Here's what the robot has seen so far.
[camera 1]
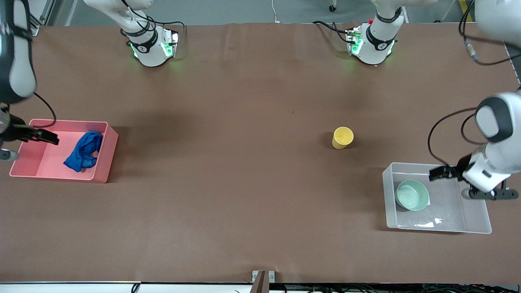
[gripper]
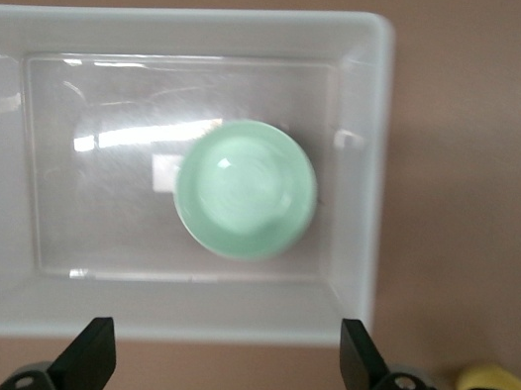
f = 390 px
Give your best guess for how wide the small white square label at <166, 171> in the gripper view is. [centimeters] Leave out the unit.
2.4

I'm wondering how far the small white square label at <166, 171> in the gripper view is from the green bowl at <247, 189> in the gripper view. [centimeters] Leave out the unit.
8.0

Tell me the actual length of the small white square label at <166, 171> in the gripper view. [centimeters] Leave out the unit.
3.6

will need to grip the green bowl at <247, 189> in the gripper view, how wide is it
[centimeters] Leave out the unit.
12.8

